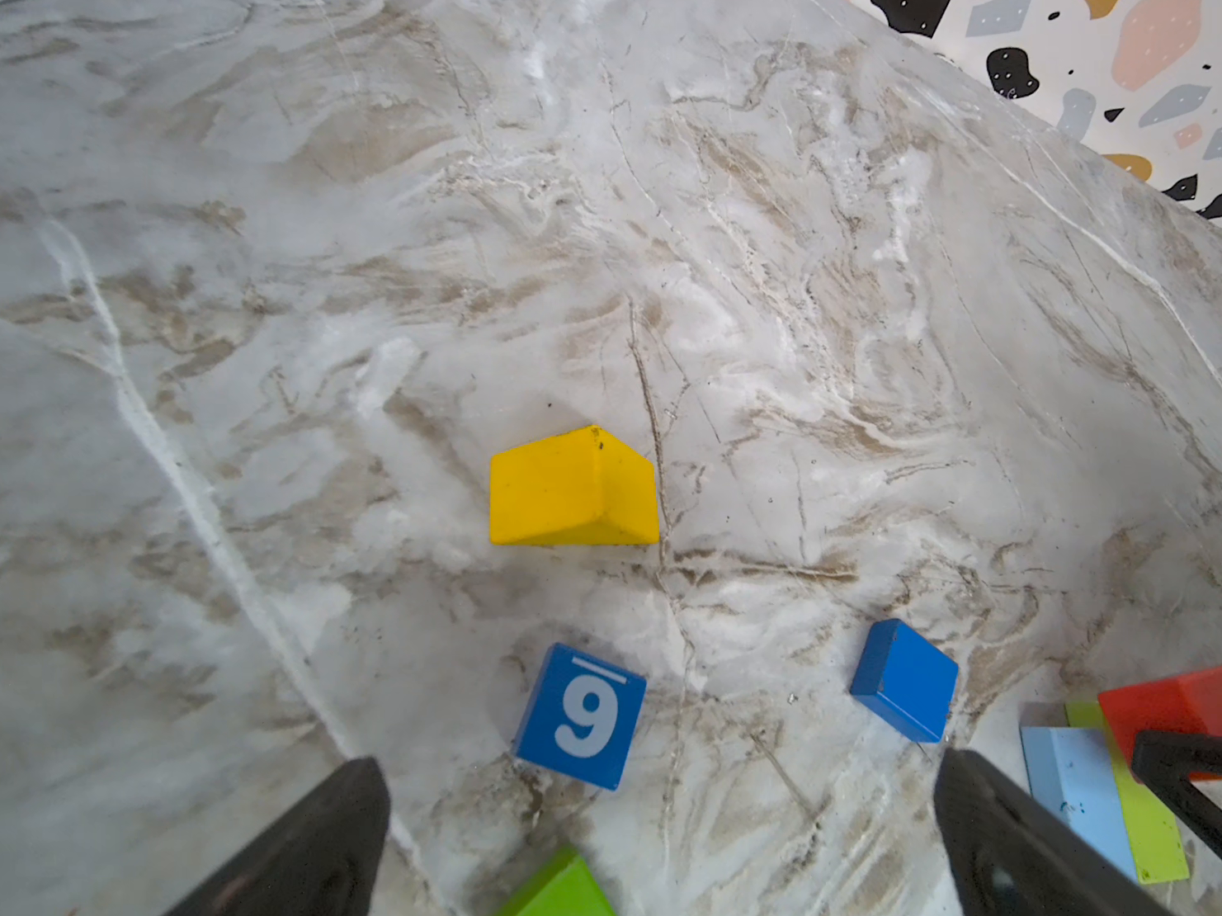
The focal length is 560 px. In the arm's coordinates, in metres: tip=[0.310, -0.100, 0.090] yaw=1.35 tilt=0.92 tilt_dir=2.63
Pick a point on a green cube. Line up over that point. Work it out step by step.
Green cube: at (557, 912)
Going straight down, the gripper lands at: (574, 774)
Error right in the image: about -0.003 m
Error up in the image: about -0.029 m
Image right, in the arm's axes = (cos(yaw), sin(yaw)) = (cos(1.35), sin(1.35)) = (0.219, 0.976)
Image up, in the arm's axes = (-sin(yaw), cos(yaw)) = (-0.976, 0.219)
Move = error right * image right + error up * image up = -0.003 * (0.219, 0.976) + (-0.029) * (-0.976, 0.219) = (0.028, -0.009) m
Target = tip + move = (0.310, -0.100) + (0.028, -0.009) = (0.338, -0.109) m
Length of the move = sqrt(0.028^2 + (-0.009)^2) = 0.029 m
Lined up to begin with (within 0.02 m)? 0.029 >= 0.02, so no
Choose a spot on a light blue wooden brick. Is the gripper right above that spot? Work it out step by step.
Light blue wooden brick: at (1068, 753)
Going straight down, the gripper lands at: (574, 774)
Error right in the image: about 0.194 m
Error up in the image: about 0.000 m
Image right, in the arm's axes = (cos(yaw), sin(yaw)) = (cos(1.35), sin(1.35)) = (0.219, 0.976)
Image up, in the arm's axes = (-sin(yaw), cos(yaw)) = (-0.976, 0.219)
Move = error right * image right + error up * image up = 0.194 * (0.219, 0.976) + 0.000 * (-0.976, 0.219) = (0.042, 0.189) m
Target = tip + move = (0.310, -0.100) + (0.042, 0.189) = (0.352, 0.089) m
Length of the move = sqrt(0.042^2 + 0.189^2) = 0.194 m
Lined up (within 0.02 m)? 0.194 >= 0.02, so no
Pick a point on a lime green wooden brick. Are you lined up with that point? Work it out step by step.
Lime green wooden brick: at (1151, 823)
Going straight down, the gripper lands at: (574, 774)
Error right in the image: about 0.231 m
Error up in the image: about -0.023 m
Image right, in the arm's axes = (cos(yaw), sin(yaw)) = (cos(1.35), sin(1.35)) = (0.219, 0.976)
Image up, in the arm's axes = (-sin(yaw), cos(yaw)) = (-0.976, 0.219)
Move = error right * image right + error up * image up = 0.231 * (0.219, 0.976) + (-0.023) * (-0.976, 0.219) = (0.073, 0.220) m
Target = tip + move = (0.310, -0.100) + (0.073, 0.220) = (0.383, 0.120) m
Length of the move = sqrt(0.073^2 + 0.220^2) = 0.232 m
Lined up (within 0.02 m)? 0.232 >= 0.02, so no
